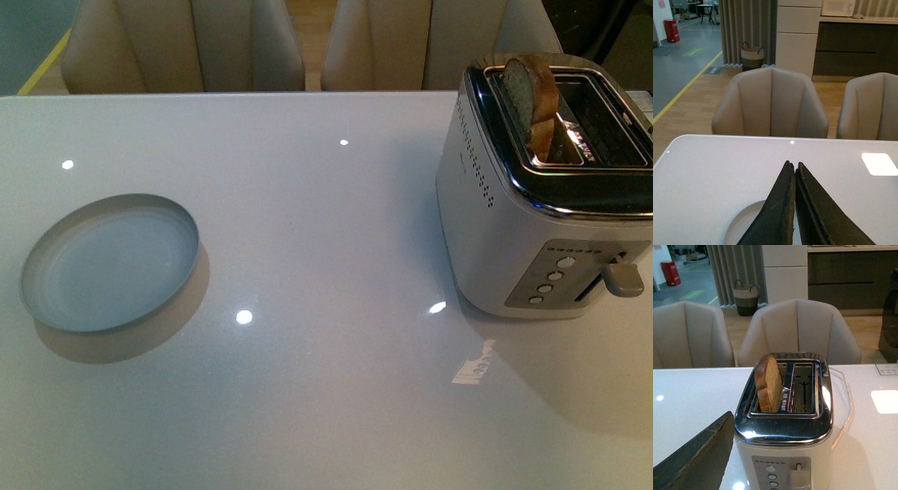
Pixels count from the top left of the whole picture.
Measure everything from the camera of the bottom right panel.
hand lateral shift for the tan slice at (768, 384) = 3 inches left
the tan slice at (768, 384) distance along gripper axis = 9 inches
